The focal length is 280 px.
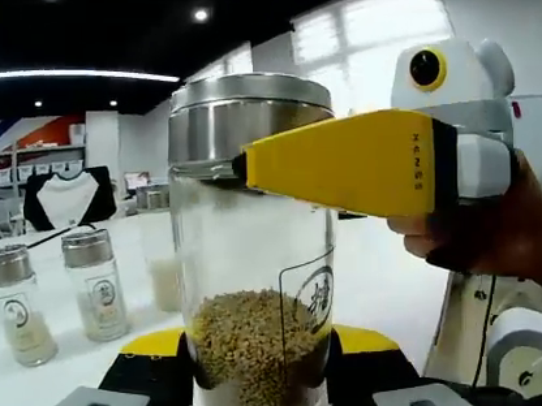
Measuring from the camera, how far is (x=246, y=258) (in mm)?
71

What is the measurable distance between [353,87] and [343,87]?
0.350 ft

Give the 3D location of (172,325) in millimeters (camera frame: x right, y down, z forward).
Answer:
(-83, 105, 205)

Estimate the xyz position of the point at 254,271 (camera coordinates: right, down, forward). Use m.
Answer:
(-0.004, 0.018, 0.071)

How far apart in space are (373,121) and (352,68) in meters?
2.648

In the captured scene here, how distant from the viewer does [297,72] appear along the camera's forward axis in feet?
8.727

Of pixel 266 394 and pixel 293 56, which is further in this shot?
pixel 293 56

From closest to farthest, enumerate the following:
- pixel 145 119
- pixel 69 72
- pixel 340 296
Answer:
pixel 340 296 → pixel 69 72 → pixel 145 119

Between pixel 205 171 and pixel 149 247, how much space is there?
19.1cm

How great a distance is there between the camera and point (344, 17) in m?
2.201

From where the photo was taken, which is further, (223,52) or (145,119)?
(145,119)

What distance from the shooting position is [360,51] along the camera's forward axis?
218.5 centimetres

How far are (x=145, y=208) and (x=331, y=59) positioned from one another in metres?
2.684

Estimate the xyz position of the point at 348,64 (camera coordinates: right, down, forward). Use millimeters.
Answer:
(741, -1311, 2287)

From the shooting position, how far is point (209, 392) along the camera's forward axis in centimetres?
8.1

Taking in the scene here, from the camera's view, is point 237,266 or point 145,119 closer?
point 237,266

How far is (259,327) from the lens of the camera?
7.2cm

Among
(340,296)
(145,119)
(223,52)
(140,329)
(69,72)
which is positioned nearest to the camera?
(140,329)

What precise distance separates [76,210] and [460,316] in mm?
2112

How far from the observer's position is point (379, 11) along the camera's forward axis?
196.3cm

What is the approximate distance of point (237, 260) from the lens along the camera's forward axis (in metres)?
0.071

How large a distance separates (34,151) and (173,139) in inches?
207.03

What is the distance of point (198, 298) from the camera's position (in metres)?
0.076
